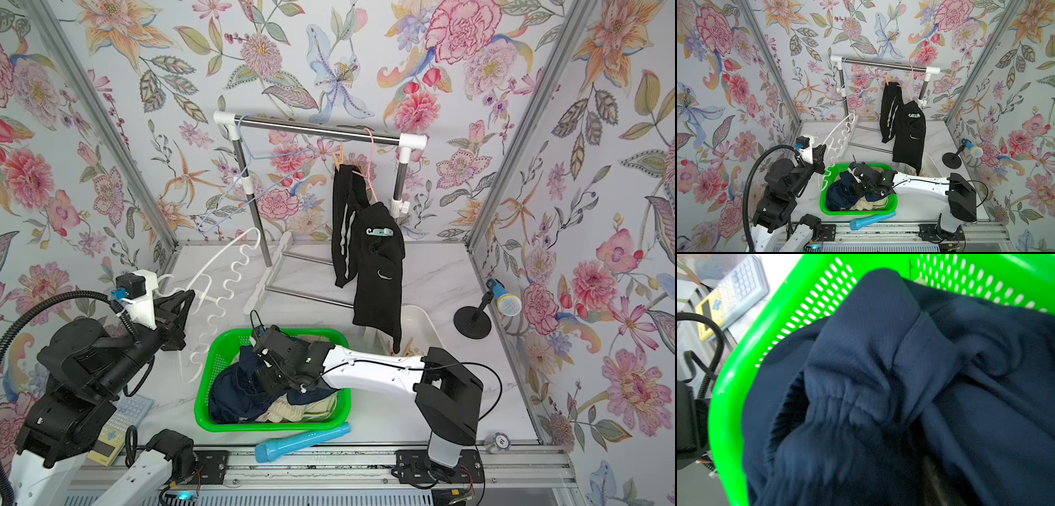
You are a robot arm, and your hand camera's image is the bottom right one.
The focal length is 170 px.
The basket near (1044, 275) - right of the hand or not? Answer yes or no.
Yes.

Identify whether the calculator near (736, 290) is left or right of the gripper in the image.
It's left for the calculator near (736, 290).

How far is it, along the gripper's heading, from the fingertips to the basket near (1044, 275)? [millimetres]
Estimated 42 mm.

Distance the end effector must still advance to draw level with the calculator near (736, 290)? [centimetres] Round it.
About 26 cm along the axis.

